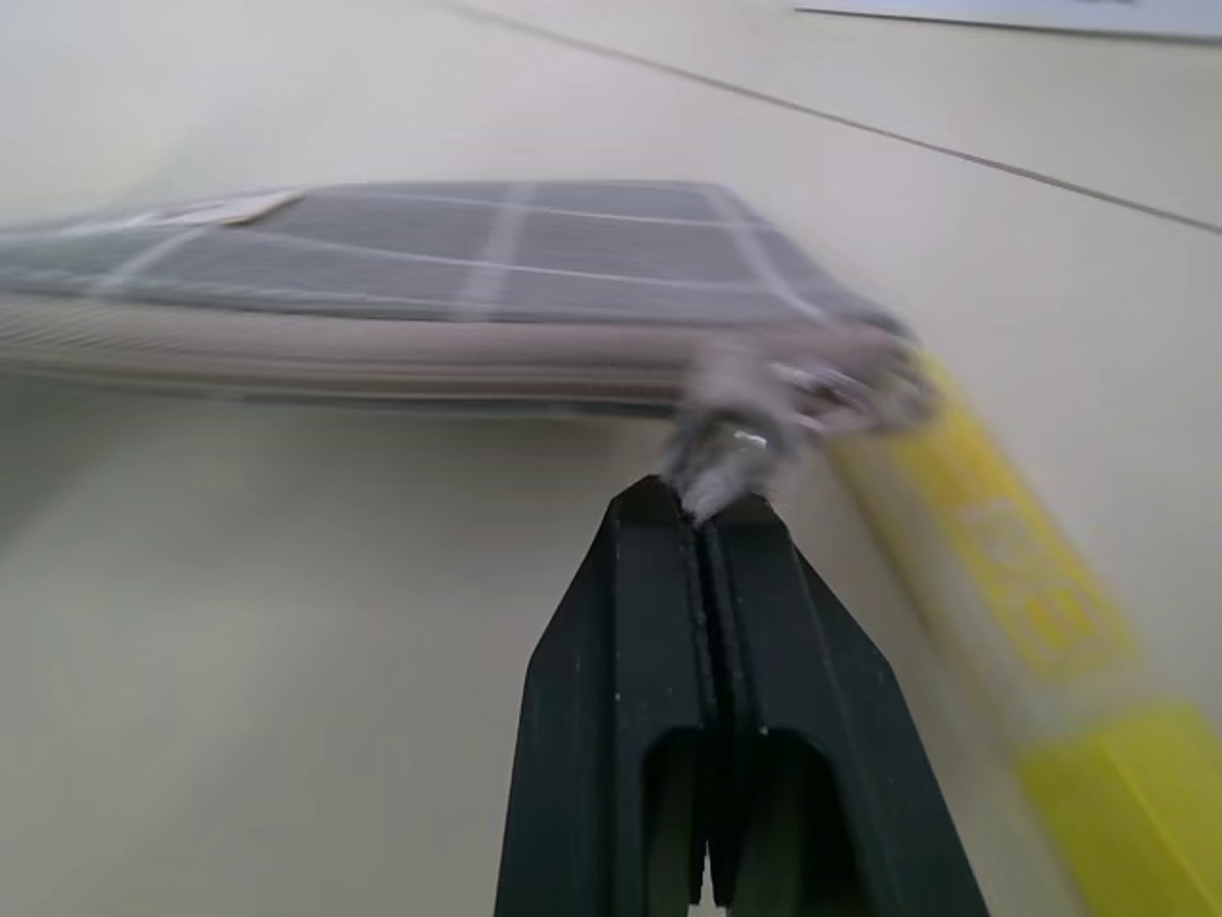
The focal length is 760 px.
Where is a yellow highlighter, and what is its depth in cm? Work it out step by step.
Location: (993, 556)
Opposite edges: (976, 687), (1115, 607)
Apparent span = √((1115 − 976)² + (687 − 607)²) = 160 px
Physical span ≈ 2.4 cm
Distance from the camera = focal length × physical span / apparent span = 760 × 2.4 / 160 = 11.4 cm
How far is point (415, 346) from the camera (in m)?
0.086
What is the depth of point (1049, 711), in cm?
10.3
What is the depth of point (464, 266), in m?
0.108
